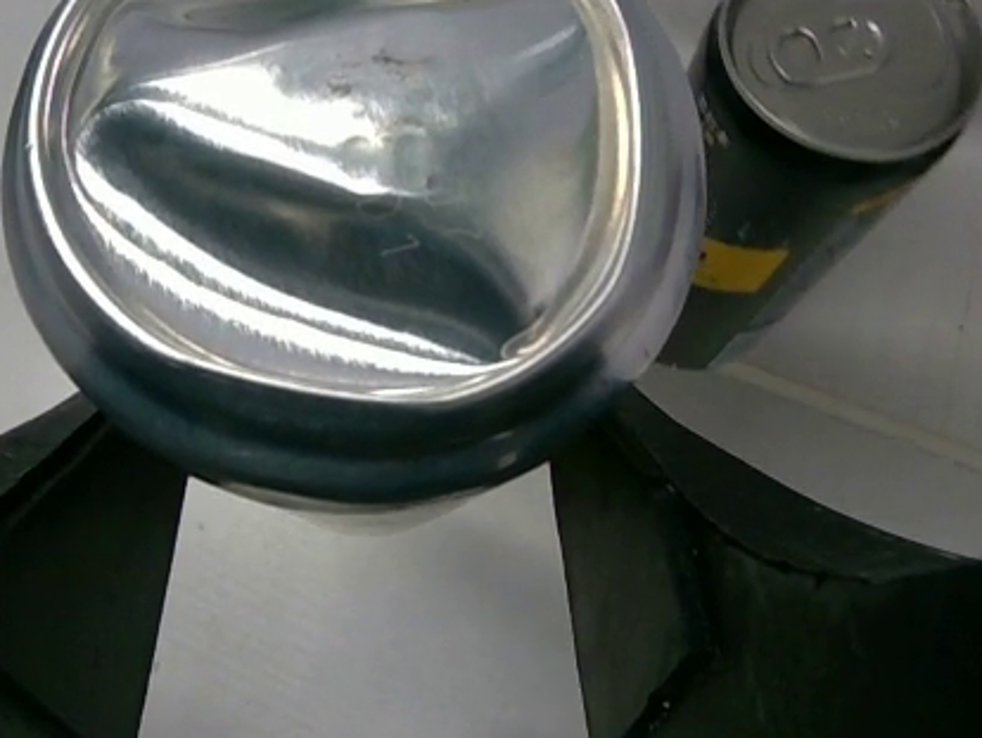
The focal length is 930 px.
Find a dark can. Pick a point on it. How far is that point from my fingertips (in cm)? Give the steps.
Where the fingertips would meet: pixel (370, 360), depth ≈ 14.9 cm
Dark can: pixel (840, 70), depth ≈ 18.9 cm
Ahead = object depth − fingertip depth = 18.9 − 14.9 = 4.0 cm
Right of the fingertips ≈ 9.4 cm
Down from the fingertips ≈ -5.4 cm
Distance = √(ahead² + right² + down²) = √(4.0² + 9.4² + (-5.4)²) = 11.6 cm
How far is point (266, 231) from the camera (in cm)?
7.5
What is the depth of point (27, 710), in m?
0.082
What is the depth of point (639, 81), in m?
0.079
